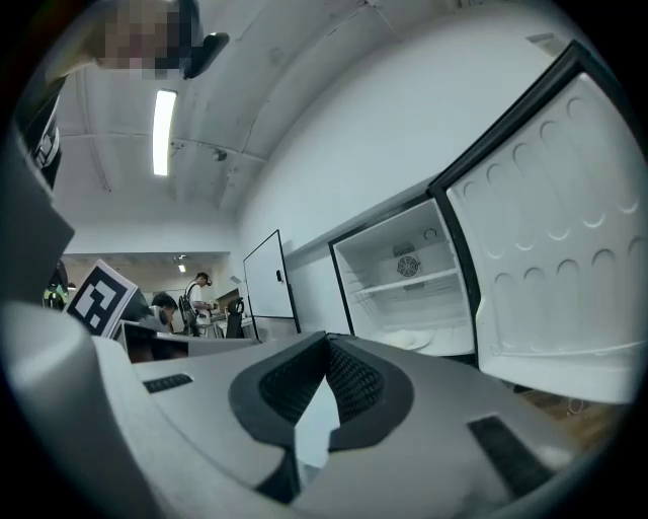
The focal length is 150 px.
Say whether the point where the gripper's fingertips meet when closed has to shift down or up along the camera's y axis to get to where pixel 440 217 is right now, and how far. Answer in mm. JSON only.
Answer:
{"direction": "up", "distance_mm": 156}

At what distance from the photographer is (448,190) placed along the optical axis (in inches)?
9.92

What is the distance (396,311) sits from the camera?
1.996ft

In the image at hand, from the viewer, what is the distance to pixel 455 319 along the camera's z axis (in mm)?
434

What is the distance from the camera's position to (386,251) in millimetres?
637

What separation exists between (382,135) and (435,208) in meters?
0.928

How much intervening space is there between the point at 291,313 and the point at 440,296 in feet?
4.090

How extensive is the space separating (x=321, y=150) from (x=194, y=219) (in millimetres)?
3025

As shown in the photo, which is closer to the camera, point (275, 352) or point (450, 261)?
point (275, 352)

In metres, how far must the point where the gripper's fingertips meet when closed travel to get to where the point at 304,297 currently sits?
1.700

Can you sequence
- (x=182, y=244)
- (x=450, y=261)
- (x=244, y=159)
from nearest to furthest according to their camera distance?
(x=450, y=261), (x=244, y=159), (x=182, y=244)

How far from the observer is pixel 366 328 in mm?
554

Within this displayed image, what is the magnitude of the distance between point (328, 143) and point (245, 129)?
1.267 meters

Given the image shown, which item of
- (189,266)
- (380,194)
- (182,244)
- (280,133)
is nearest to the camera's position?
(380,194)

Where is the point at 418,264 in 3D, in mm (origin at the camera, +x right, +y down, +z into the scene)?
(362, 24, 539)

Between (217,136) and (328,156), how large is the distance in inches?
64.32

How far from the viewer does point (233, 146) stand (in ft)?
5.572

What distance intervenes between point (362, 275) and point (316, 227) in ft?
2.693

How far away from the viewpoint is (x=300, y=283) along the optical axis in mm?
1785

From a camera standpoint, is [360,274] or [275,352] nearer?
[275,352]

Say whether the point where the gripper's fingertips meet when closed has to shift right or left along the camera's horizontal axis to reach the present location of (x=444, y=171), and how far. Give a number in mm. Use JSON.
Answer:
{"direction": "right", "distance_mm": 255}

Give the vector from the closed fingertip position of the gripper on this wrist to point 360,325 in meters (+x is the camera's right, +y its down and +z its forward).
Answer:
(0.141, 0.203, 0.434)

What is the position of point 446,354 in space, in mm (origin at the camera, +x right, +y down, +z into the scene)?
(321, 256, 304)

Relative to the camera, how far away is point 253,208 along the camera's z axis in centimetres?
246.1

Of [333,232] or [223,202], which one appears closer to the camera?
[333,232]

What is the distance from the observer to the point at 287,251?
1693 mm

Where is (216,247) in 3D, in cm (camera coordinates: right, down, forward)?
(-228.9, -21.3, 280.8)
